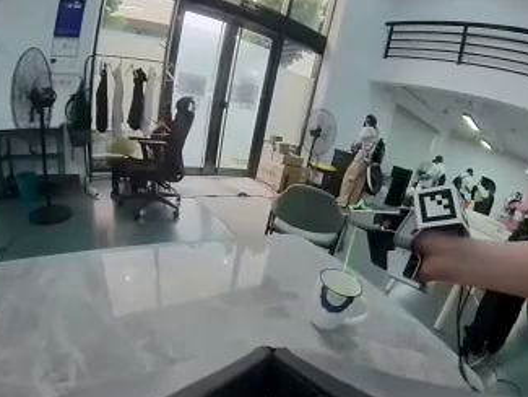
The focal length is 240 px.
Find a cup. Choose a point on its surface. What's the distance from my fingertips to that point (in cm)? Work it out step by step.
Where the fingertips would meet: at (284, 343), depth ≈ 11.0 cm
Cup: at (337, 303), depth ≈ 38.0 cm
Ahead = object depth − fingertip depth = 38.0 − 11.0 = 27.0 cm
Right of the fingertips ≈ 10.4 cm
Down from the fingertips ≈ 6.4 cm
Distance = √(ahead² + right² + down²) = √(27.0² + 10.4² + 6.4²) = 29.6 cm
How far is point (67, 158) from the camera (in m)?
2.359
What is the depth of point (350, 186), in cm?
396.0
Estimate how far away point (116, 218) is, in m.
2.077
